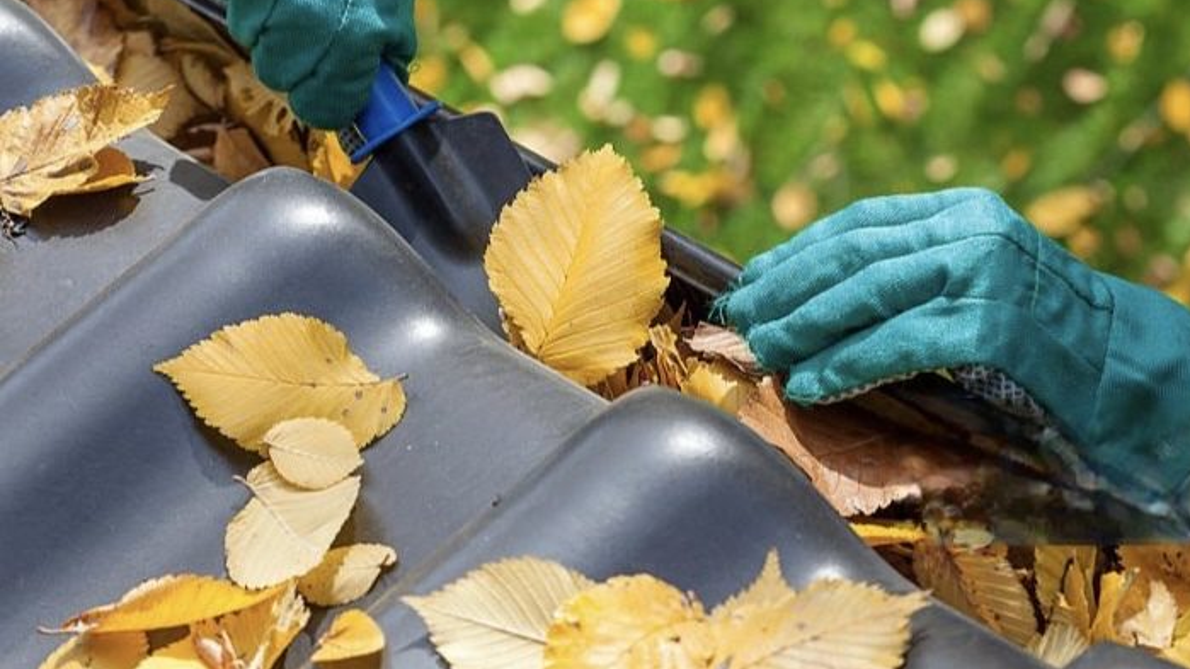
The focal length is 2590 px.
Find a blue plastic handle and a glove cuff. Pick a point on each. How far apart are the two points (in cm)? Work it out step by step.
Blue plastic handle: pixel (383, 114), depth ≈ 117.3 cm
Glove cuff: pixel (1153, 397), depth ≈ 115.2 cm
Gap in the image plane ≈ 36.8 cm
Depth gap = 117.3 - 115.2 = 2.1 cm
Total distance = sqrt(gap in the image plane^2 + depth gap^2) = sqrt(36.8^2 + 2.1^2) = 36.9 cm
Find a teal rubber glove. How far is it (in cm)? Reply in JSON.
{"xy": [986, 319], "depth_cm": 108.1}
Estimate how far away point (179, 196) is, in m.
1.088
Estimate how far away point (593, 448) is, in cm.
93.0
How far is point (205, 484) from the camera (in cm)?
98.2
